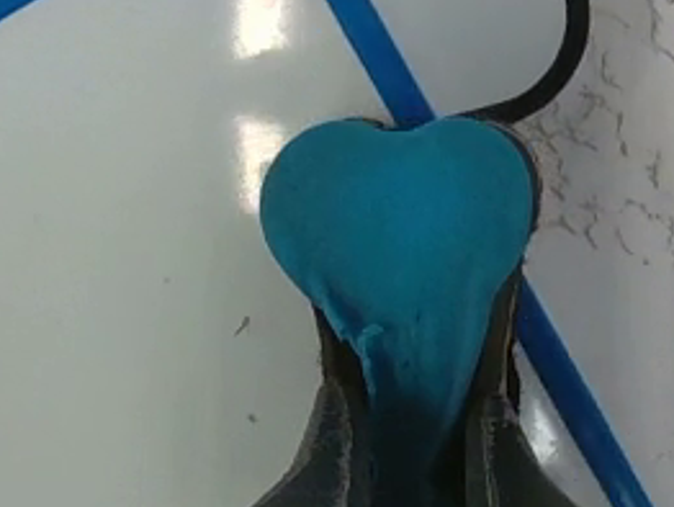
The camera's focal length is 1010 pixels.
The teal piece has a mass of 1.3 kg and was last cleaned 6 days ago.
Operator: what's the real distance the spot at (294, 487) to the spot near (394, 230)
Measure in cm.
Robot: 4.1 centimeters
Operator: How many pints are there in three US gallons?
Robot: There are 24 US pints in three US gallons.
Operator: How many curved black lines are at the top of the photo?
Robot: Just one.
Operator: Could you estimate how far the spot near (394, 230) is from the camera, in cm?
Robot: 13.3 centimeters
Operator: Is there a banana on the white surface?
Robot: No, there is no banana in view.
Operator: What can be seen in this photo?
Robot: A teal piece with a rounded, heart-like end, dark gripper parts, a shiny white surface, blue stripes, a curved black line and some dark smudges.
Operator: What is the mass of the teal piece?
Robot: 1.3 kg
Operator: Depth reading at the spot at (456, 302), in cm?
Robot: 13.1 centimeters
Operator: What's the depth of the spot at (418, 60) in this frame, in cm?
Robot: 23.8 centimeters
